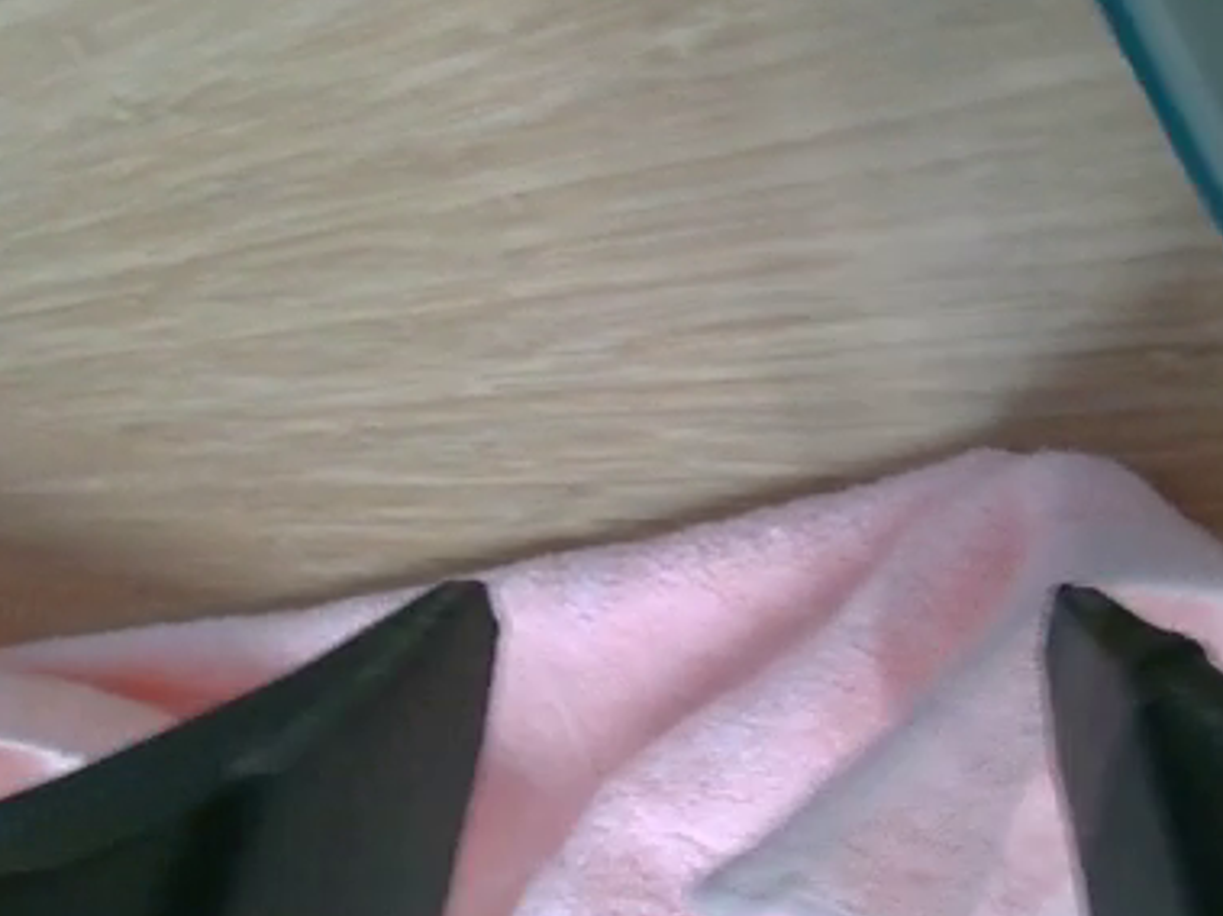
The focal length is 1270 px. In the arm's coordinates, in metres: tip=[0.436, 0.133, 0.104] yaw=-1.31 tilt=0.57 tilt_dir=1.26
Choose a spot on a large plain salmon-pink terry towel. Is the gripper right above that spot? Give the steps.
Large plain salmon-pink terry towel: pixel (843, 717)
Where the gripper would land: (1020, 297)
Error right in the picture ~ -0.017 m
Error up in the picture ~ -0.082 m
Picture right, in the arm's axes = (cos(yaw), sin(yaw)) = (cos(-1.31), sin(-1.31)) = (0.258, -0.966)
Picture up, in the arm's axes = (-sin(yaw), cos(yaw)) = (0.966, 0.258)
Move = error right * picture right + error up * picture up = -0.017 * (0.258, -0.966) + (-0.082) * (0.966, 0.258) = (-0.084, -0.005) m
Goal = tip + move = (0.436, 0.133) + (-0.084, -0.005) = (0.352, 0.128) m
Length of the move = sqrt((-0.084)**2 + (-0.005)**2) = 0.084 m
Lined up (within 0.02 m)? 0.084 >= 0.02, so no
